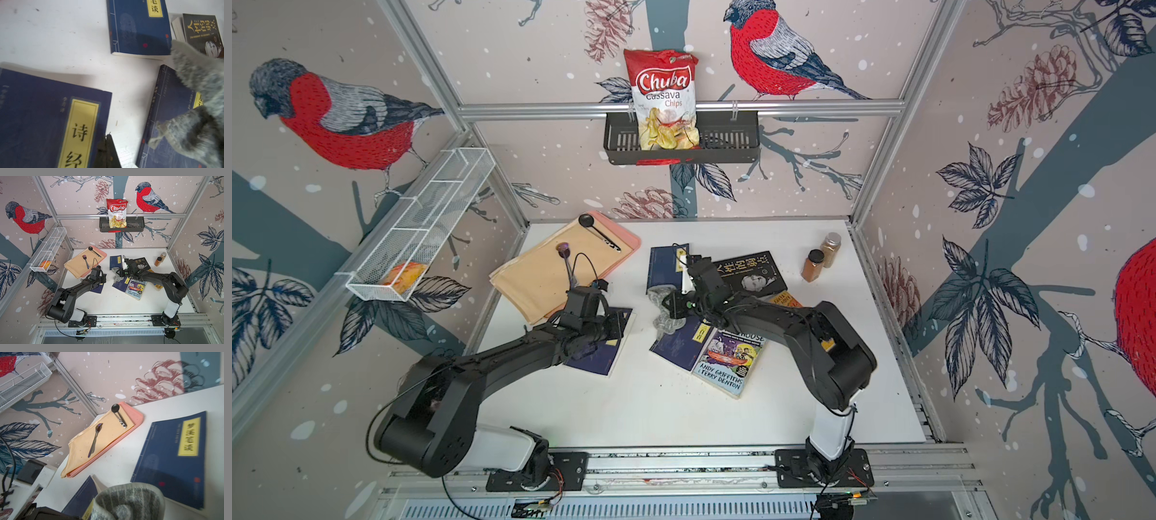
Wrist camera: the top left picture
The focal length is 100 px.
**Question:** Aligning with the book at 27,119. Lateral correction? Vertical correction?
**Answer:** Left 81 mm, up 13 mm.

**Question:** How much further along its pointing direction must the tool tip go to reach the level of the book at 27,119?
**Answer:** 12 mm.

